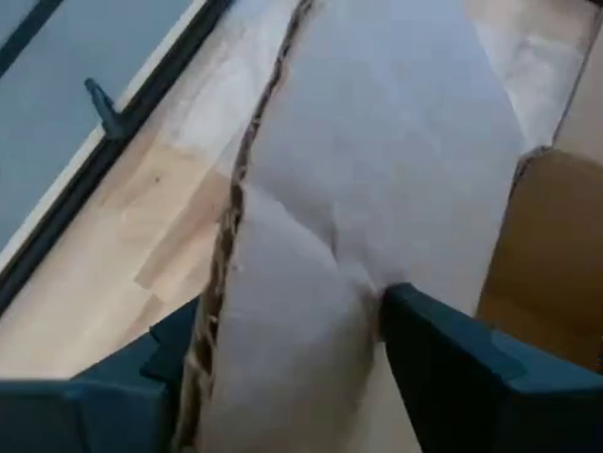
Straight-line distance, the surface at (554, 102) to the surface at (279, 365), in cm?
52.2
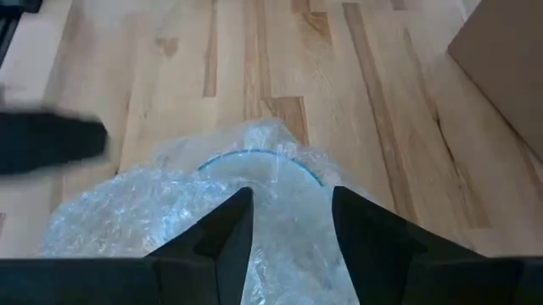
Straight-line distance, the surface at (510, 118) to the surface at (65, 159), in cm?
37.8
